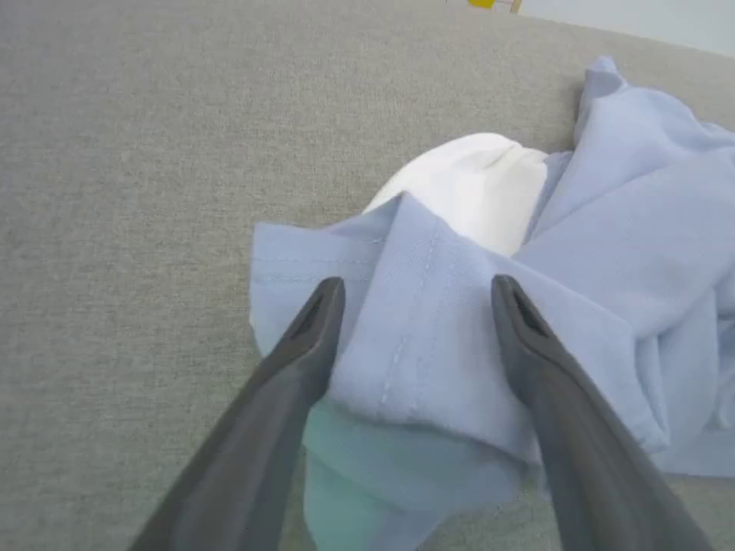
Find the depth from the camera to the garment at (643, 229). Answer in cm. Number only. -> 12.8
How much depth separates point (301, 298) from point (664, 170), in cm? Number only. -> 2.3
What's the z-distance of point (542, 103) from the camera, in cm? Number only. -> 25.8
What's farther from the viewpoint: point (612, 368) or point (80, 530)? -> point (80, 530)
